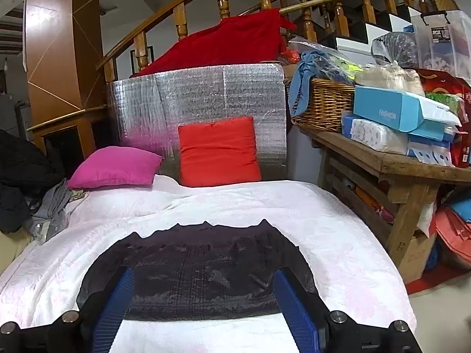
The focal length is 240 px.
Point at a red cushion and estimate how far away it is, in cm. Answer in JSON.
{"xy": [216, 150], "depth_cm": 115.4}
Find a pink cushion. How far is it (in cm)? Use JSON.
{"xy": [115, 168], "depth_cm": 91.1}
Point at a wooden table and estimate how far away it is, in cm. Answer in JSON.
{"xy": [401, 168], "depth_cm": 46.5}
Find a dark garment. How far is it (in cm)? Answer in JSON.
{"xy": [198, 272], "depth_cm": 50.8}
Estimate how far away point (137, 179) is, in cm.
90.1
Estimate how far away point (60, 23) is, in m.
0.807
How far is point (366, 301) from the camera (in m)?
0.400
